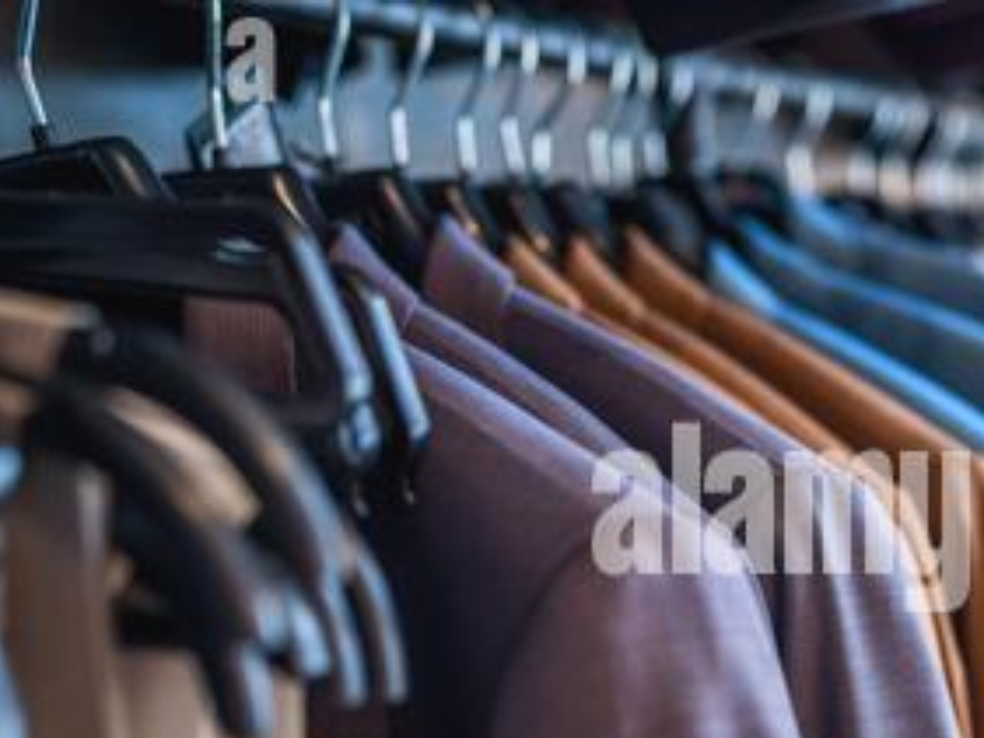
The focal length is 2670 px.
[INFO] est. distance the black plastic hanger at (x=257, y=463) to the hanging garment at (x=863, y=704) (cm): 37
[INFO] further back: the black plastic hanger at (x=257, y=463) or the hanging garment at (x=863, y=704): hanging garment
